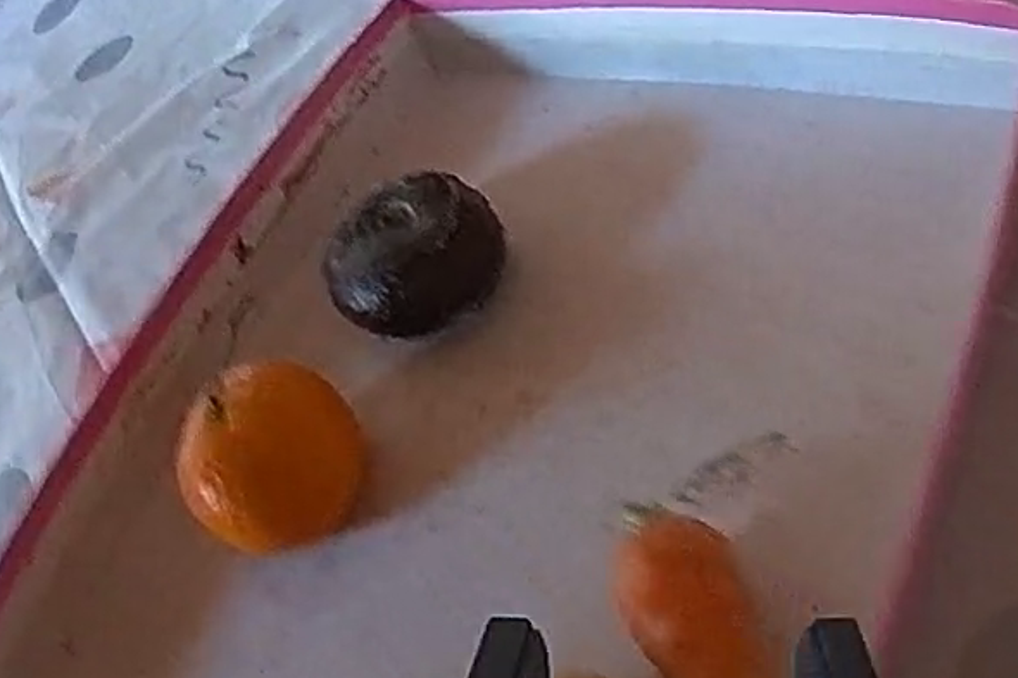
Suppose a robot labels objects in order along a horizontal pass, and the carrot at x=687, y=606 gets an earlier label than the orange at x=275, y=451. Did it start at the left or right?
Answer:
Right
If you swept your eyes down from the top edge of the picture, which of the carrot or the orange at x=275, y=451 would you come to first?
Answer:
The orange
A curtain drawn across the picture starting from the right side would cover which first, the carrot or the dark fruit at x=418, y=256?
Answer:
The carrot
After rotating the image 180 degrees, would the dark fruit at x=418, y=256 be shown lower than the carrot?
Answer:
Yes
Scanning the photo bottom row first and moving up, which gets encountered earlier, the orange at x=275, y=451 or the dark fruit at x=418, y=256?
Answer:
The orange
